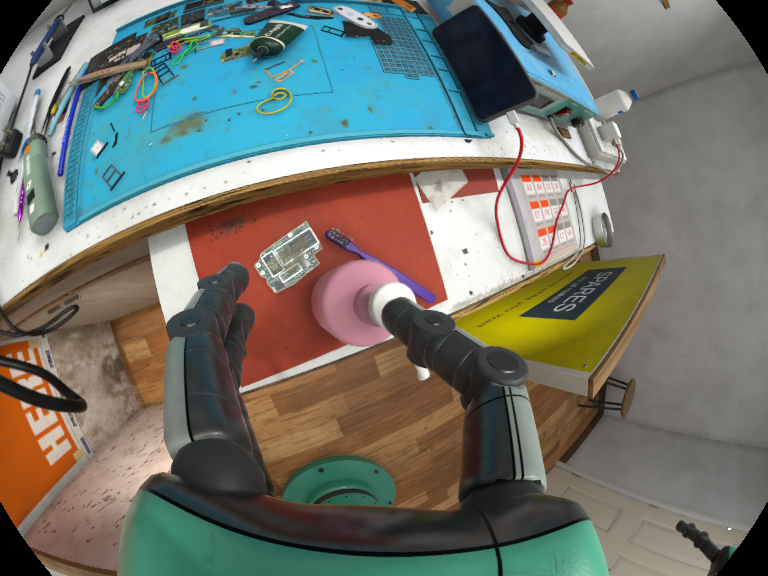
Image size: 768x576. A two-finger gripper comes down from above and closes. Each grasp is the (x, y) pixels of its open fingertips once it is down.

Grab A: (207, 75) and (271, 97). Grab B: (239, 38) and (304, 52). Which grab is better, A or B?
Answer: B

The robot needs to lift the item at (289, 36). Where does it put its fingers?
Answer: [[248, 37], [299, 47]]

